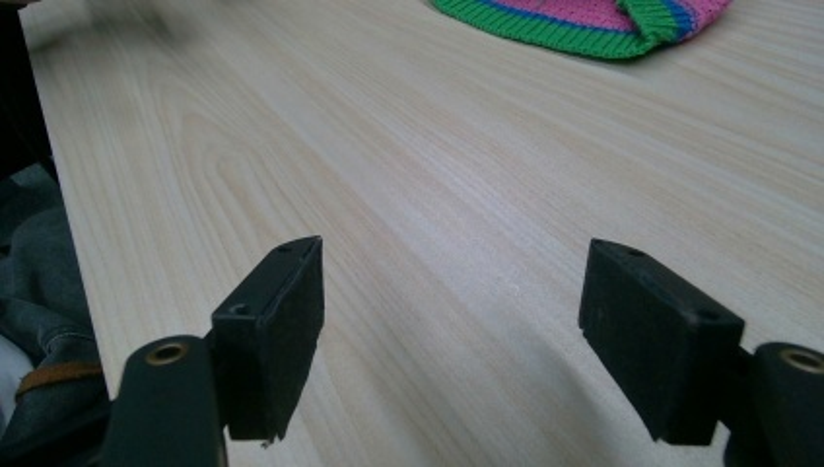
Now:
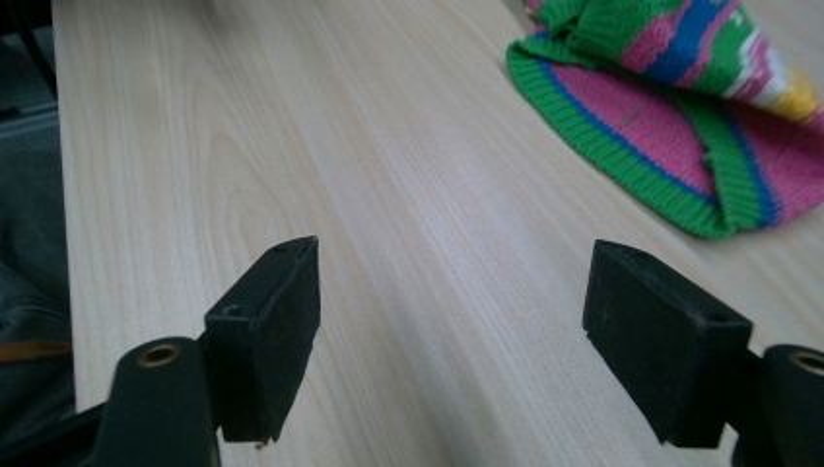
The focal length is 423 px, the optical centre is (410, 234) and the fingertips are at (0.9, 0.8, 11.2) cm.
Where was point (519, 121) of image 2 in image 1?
[448, 32]
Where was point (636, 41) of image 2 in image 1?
out of view
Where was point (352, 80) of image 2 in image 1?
[294, 46]
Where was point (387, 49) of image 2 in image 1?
[321, 17]
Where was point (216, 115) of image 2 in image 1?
[182, 102]
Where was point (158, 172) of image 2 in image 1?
[140, 154]
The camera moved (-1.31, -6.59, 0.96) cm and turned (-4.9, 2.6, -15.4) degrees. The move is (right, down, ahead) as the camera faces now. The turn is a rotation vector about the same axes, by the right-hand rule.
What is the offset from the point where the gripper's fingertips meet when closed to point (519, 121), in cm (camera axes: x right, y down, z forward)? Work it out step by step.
In image 1: (448, 32)
Lens distortion: small
Corrected for the turn = (448, 32) rotated by (4.9, -2.6, 15.4) degrees = (489, 3)
Disparity in y = 3 - 121 = -118 px
Pixels from centre = 3 - 234 = -231 px
Depth = (focal length × move down - pixels from centre × move ahead) / disparity = (423 × (-6.59) - (-231) × 0.96) / (-118) = (-2787.57 - (-221.76)) / (-118) = -2565.81 / (-118) = 21.7 cm
Right of the camera = (x - centre x) × depth / focal length = (519 - 410) × 21.7 / 423 = 5.6 cm
Down from the camera = (y - centre y) × depth / focal length = (121 - 234) × 21.7 / 423 = -5.8 cm
Offset = (right, down, depth) - fingertips = (5.6, -5.8, 21.7) - (0.9, 0.8, 11.2) = (4.7, -6.6, 10.5) cm
Between the fingers? no
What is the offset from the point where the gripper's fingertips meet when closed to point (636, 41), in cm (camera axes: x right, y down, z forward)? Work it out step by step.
In image 1: out of view, so can't triangulate
Depth by eye ≈ 19.5 cm
Right of the camera = (x - centre x) × depth / focal length = (636 - 410) × 19.5 / 423 = 10.4 cm
Down from the camera = (y - centre y) × depth / focal length = (41 - 234) × 19.5 / 423 = -8.9 cm
Offset = (right, down, depth) - fingertips = (10.4, -8.9, 19.5) - (0.9, 0.8, 11.2) = (9.5, -9.7, 8.3) cm
Between the fingers? no
